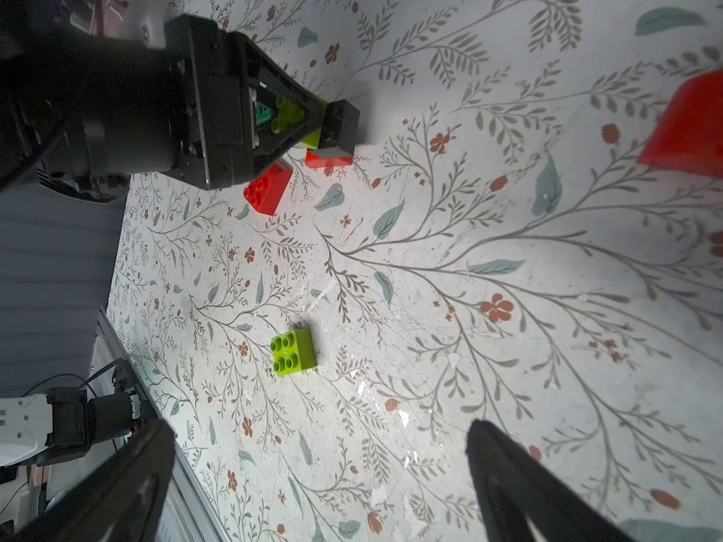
Side to side, the width of the green brick at (x=293, y=345) is about 3.6 cm.
The z-distance from the camera to the green brick at (x=293, y=345) is 25.7 cm.
